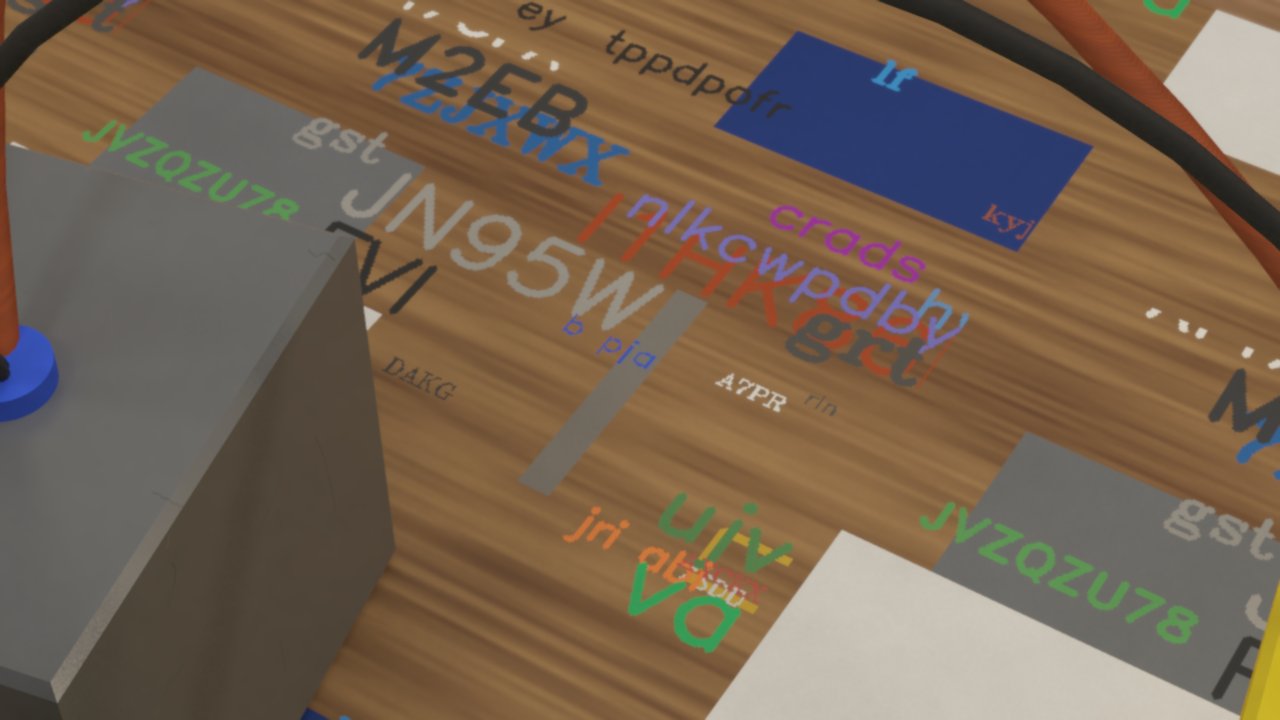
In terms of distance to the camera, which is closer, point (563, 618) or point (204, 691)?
point (204, 691)

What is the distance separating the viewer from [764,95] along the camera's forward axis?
0.64 meters

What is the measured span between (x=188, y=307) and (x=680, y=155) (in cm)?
19.3

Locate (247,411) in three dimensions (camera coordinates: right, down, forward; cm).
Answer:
(-6.8, 0.9, 44.6)

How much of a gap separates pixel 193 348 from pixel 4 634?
6.6 cm

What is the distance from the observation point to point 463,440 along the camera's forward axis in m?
0.56

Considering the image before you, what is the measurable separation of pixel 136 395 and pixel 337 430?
0.179ft

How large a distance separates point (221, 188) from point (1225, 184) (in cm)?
36.9

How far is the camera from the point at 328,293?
0.47 meters

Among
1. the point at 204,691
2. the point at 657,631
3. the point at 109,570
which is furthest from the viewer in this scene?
the point at 657,631

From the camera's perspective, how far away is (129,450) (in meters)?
0.44

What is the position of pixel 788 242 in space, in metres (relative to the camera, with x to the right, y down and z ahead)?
(0.035, -0.028, 0.604)

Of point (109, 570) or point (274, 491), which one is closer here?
point (109, 570)

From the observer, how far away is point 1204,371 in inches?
22.67

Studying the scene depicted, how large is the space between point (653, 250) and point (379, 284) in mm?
64

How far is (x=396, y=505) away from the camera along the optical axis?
1.812ft

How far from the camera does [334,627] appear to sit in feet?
1.70

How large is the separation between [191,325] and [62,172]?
0.160 feet

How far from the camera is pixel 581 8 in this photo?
66.1 cm

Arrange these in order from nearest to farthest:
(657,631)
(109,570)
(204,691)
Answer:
1. (109,570)
2. (204,691)
3. (657,631)

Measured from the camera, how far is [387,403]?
0.57 meters

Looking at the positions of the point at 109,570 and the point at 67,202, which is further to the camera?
the point at 67,202

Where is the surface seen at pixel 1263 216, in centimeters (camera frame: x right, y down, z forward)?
(7.1, -1.6, 29.4)
